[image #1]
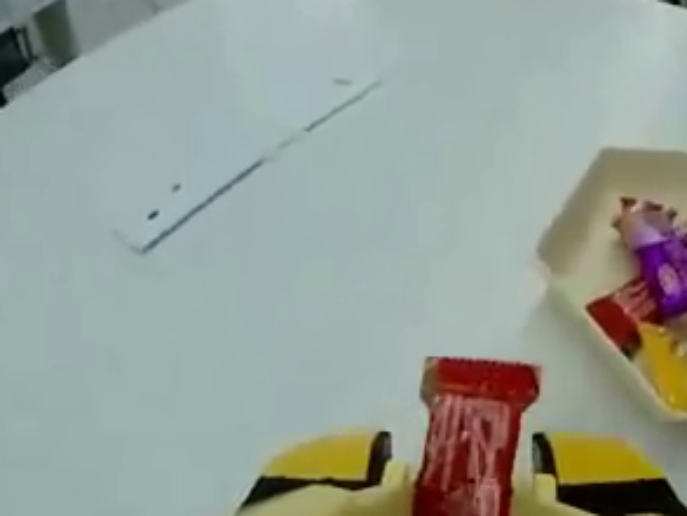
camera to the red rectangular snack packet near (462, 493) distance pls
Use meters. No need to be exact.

0.11 meters

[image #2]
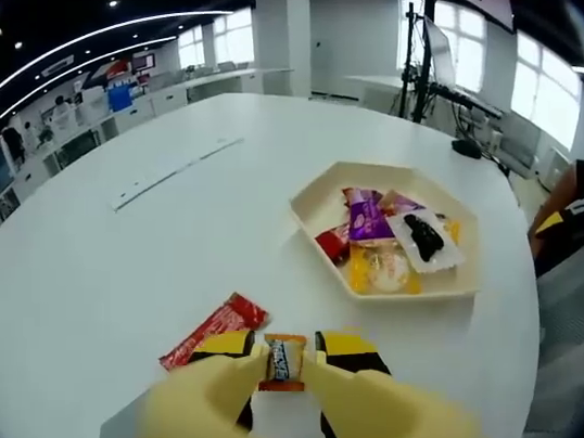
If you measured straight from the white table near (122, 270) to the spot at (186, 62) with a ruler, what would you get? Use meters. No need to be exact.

6.99 meters

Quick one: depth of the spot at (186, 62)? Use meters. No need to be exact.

4.81 meters

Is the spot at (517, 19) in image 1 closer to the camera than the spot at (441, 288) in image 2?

No

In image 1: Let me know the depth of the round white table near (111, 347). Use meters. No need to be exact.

0.29 meters

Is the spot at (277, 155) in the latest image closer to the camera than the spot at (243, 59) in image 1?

Yes

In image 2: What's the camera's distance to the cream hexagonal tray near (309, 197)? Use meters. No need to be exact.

0.24 meters

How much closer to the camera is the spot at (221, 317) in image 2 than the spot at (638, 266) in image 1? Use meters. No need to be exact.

0.08 meters

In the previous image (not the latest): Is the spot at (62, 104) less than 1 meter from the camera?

Yes

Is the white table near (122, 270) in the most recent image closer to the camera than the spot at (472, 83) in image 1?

Yes

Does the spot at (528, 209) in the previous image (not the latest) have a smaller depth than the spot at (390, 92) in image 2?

Yes

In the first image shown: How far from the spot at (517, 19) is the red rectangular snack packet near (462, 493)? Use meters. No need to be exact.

0.58 meters

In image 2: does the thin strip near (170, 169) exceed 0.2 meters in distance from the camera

Yes

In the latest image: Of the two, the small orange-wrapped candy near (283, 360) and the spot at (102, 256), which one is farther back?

The spot at (102, 256)

